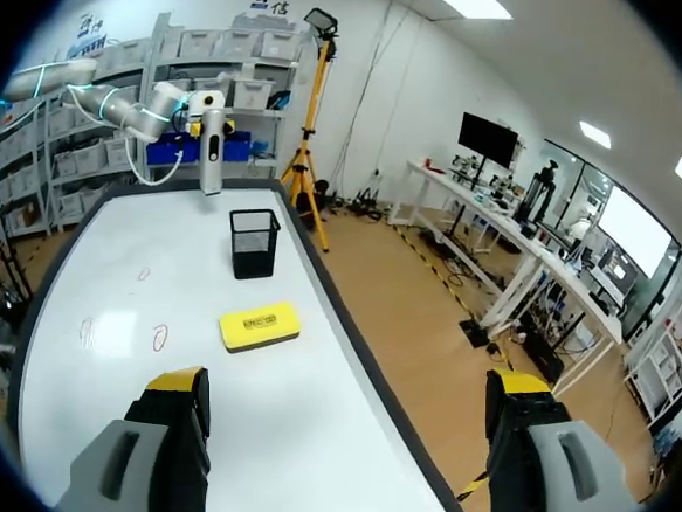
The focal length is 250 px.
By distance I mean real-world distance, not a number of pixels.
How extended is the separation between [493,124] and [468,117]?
28.9cm

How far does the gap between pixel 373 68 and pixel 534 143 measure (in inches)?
158.16

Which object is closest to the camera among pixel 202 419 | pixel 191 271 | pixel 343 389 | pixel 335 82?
pixel 202 419

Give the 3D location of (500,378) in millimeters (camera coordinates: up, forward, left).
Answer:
(-47, 72, -62)

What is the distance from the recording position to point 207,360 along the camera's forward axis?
0.264 meters

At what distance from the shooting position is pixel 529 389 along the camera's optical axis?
0.059 m

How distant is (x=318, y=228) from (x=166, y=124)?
4.878ft

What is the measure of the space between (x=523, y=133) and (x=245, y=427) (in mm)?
5417

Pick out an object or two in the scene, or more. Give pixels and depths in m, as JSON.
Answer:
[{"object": "eraser", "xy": [259, 326], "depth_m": 0.303}, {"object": "holder", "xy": [254, 243], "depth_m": 0.374}]

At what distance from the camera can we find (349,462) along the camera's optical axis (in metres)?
0.201

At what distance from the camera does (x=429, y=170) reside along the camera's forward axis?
2154mm

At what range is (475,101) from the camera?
8.708ft

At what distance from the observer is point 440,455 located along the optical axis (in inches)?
31.64

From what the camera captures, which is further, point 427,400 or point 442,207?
point 442,207

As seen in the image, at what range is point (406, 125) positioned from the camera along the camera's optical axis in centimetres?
260.0

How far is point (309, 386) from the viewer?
0.276m

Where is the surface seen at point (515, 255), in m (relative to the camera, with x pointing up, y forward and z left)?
(0.039, 3.228, -2.775)

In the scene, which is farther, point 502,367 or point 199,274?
point 502,367
